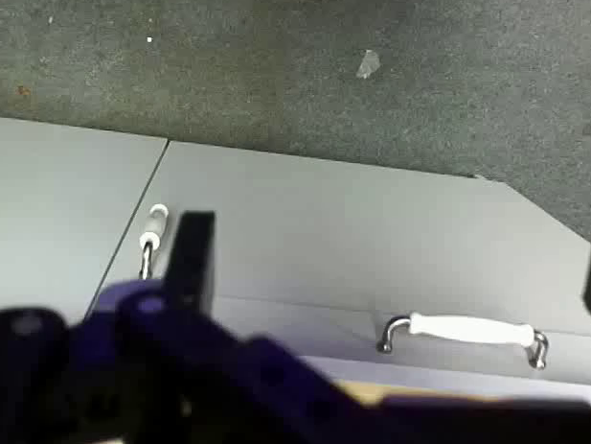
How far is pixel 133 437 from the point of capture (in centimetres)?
11.7

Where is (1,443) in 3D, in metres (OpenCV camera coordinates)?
(-0.035, 0.026, 0.084)

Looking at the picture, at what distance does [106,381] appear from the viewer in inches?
4.43

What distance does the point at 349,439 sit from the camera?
0.266ft

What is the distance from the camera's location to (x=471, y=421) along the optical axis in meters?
0.096

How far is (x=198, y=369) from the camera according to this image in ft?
0.307

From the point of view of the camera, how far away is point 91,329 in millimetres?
117

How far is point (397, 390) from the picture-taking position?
48.6 cm

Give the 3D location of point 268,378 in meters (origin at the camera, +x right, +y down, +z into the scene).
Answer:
(-0.004, 0.020, 0.092)

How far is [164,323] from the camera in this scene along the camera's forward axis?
111 mm

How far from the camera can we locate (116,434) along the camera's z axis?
4.66 inches
